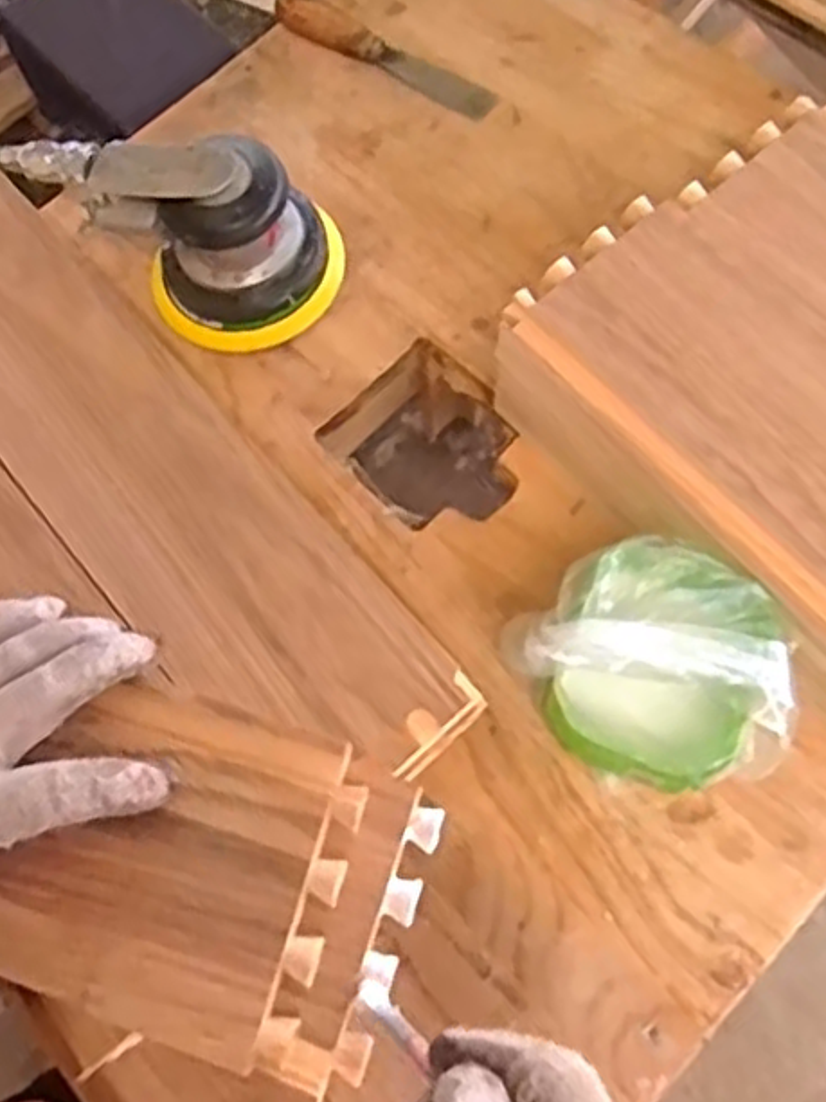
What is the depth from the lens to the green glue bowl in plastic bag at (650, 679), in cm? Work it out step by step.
Opposite edges: (509, 657), (791, 657)
Real size across the line of sight ~ 12.4 cm
Size in the image = 791 - 509 = 282 px
Focal length ~ 1030 px
Depth = focal length * real size / size in the image = 1030 * 12.4 / 282 = 45.3 cm
